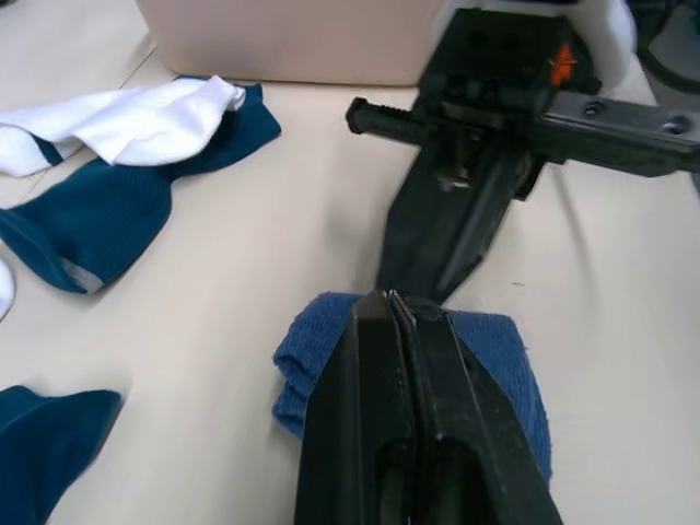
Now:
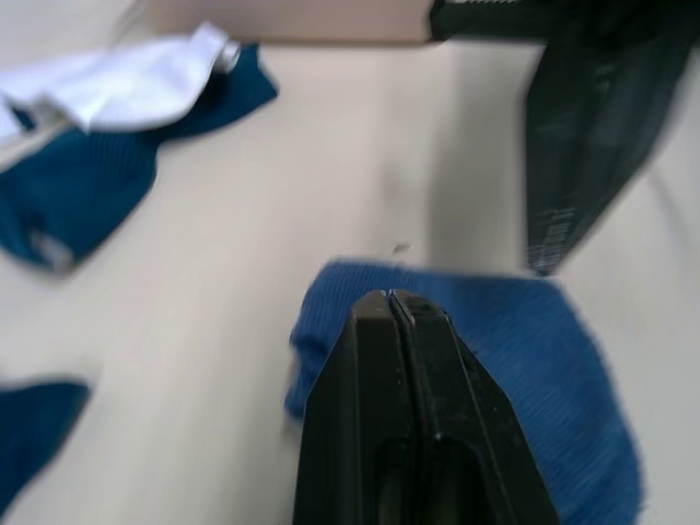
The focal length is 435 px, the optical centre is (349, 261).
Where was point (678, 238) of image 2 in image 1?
[623, 274]
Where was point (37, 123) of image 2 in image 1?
[63, 155]
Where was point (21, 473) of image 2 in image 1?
[67, 470]
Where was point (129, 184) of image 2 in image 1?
[149, 216]
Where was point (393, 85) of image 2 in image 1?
hidden
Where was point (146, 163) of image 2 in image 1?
[163, 197]
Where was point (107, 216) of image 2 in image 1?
[130, 245]
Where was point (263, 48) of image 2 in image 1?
[263, 88]
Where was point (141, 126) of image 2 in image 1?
[160, 164]
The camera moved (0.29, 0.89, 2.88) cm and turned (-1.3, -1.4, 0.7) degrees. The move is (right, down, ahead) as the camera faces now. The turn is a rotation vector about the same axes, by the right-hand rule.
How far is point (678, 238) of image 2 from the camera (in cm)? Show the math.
Same point in image 1: (623, 274)
Lens distortion: small
Without the rotation = (623, 274) rotated by (1.3, 1.4, -0.7) degrees = (638, 261)
Disparity in x = 638 - 678 = -40 px
Pixels from centre = 638 - 349 = 289 px
Depth = (focal length · move right - pixels from centre · move ahead) / disparity = (435 · 0.29 - 289 · 2.88) / (-40) = (126.15 - 832.32) / (-40) = -706.17 / (-40) = 17.7 cm
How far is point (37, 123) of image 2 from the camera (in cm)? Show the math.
Same point in image 1: (63, 155)
Lens distortion: small
Without the rotation = (63, 155) rotated by (1.3, 1.4, -0.7) degrees = (75, 150)
Disparity in x = 75 - 37 = 38 px
Pixels from centre = 75 - 349 = -274 px
Depth = (focal length · move right - pixels from centre · move ahead) / disparity = (435 · 0.29 - (-274) · 2.88) / 38 = (126.15 - (-789.12)) / 38 = 915.27 / 38 = 24.1 cm
